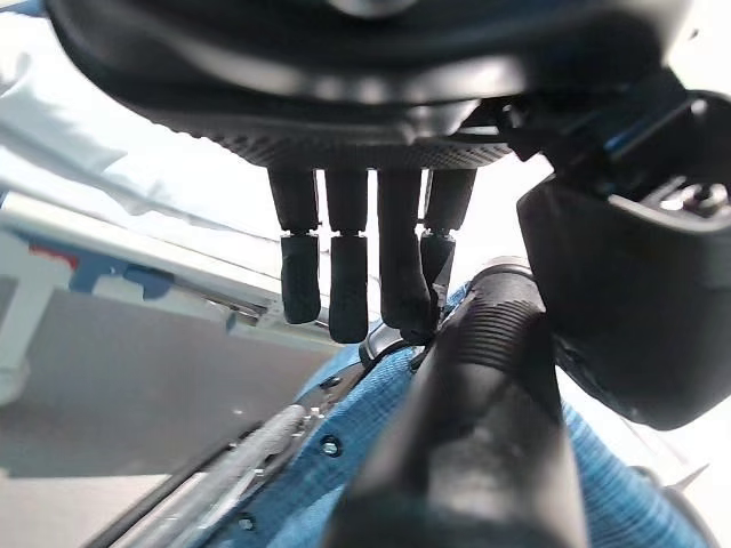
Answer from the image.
(1) For this image, determine the depth of the surface at 467,93. Report lengths in cm. Roughly is fine. Spell it out.
Solution: five centimetres
(2) What's the depth of the surface at 563,156 in this frame? Report lengths in cm. Roughly is fine. Spell it out.
Solution: seven centimetres
(3) Is the surface at 661,57 or is the surface at 563,325 the farther one from the camera?
Solution: the surface at 563,325
(4) the surface at 426,32 further from lens than the surface at 432,306
Return a boolean.
Solution: false
(5) How far off is the surface at 324,155 from whoever took this picture? Report lengths in cm. Roughly is fine. Spell it out.
Solution: seven centimetres
(6) From the surface at 432,306, how far is the surface at 467,93? Report lengths in cm. Roughly is fine. Spell it out.
Solution: seven centimetres
